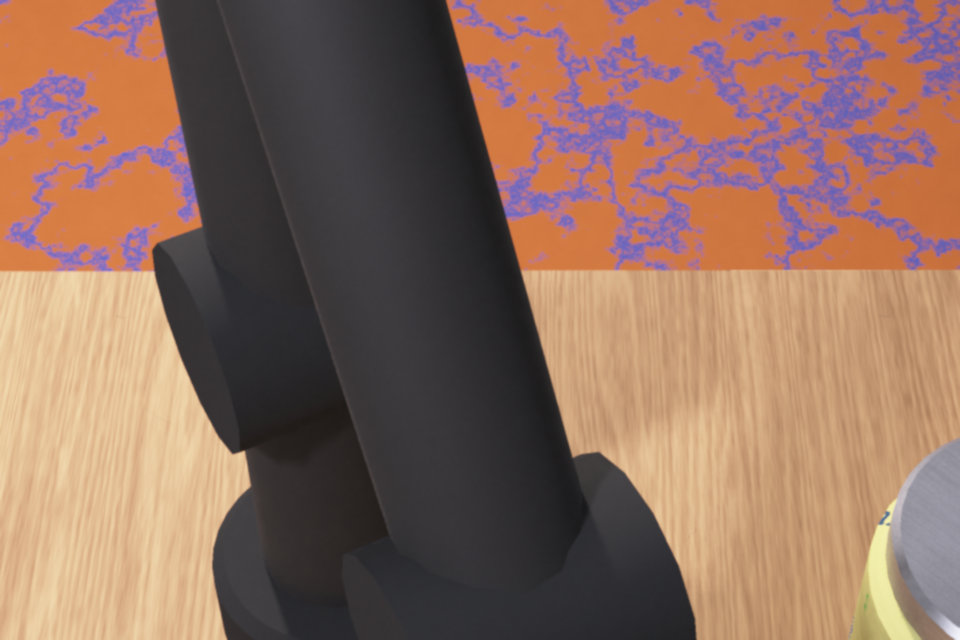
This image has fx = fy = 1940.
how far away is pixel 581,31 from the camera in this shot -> 212.4 cm
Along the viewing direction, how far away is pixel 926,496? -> 50.6 cm
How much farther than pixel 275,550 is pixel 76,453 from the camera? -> 9.3 cm
